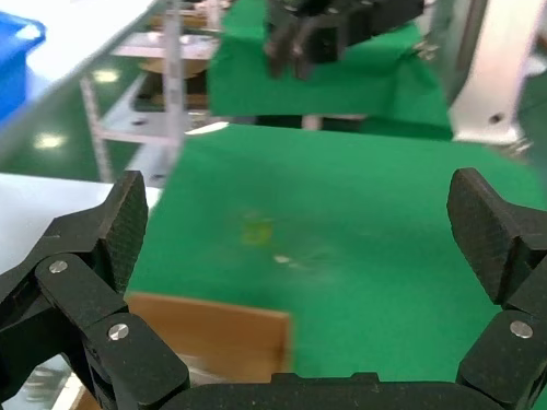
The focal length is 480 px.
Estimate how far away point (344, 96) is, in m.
1.368
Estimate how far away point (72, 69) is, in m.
0.433
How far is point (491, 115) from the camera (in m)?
1.922
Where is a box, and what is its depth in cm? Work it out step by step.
Pixel: (234, 336)
Endpoints: (204, 369), (214, 303)
Apparent size = √((214 − 204)² + (369 − 303)²) = 67 px
True size ≈ 6.9 cm
Distance = focal length × true size ÷ apparent size = 480 × 6.9 ÷ 67 = 49.4 cm
